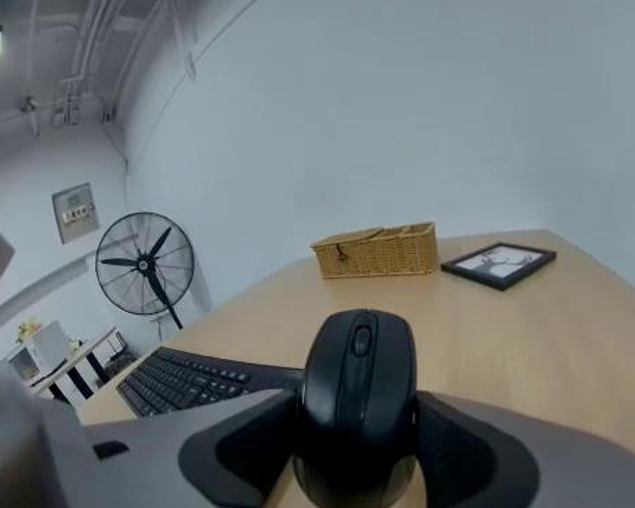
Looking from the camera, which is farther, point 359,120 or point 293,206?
point 293,206

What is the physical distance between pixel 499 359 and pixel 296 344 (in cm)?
26.3

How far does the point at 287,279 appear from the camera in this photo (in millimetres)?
675

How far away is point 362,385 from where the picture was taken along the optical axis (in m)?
0.08

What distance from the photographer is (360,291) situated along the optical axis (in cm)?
40.7

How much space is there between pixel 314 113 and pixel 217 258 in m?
1.07

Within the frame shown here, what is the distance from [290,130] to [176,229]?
1218mm

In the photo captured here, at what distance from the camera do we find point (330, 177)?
786 millimetres

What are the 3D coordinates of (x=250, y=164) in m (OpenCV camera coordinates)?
(-0.322, -0.425, 0.983)

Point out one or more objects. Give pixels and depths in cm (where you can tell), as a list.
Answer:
- standing fan (144, 264)
- keyboard (191, 383): 23.3 cm
- mouse (356, 406): 7.8 cm

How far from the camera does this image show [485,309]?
217 mm

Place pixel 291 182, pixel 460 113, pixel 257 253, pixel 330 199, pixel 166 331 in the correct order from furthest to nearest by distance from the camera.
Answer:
pixel 166 331
pixel 257 253
pixel 291 182
pixel 330 199
pixel 460 113

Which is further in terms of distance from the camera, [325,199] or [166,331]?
[166,331]

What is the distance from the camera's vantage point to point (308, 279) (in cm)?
60.4

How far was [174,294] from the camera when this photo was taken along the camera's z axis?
5.009ft

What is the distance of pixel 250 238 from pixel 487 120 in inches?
44.43

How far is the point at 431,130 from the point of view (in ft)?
1.82

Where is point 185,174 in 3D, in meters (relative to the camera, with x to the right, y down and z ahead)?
(-0.887, -0.548, 1.319)
